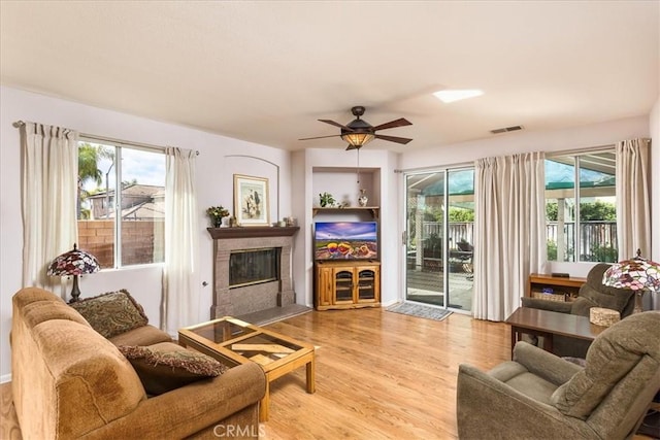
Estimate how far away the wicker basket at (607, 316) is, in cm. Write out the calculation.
Endpoints: (589, 314), (621, 318)
True size ≈ 26.9 cm
Apparent size = sqrt((621 - 589)^2 + (318 - 314)^2) = 32 px
Focal length ≈ 320 px
Distance = focal length * true size / apparent size = 320 * 26.9 / 32 = 269.0 cm
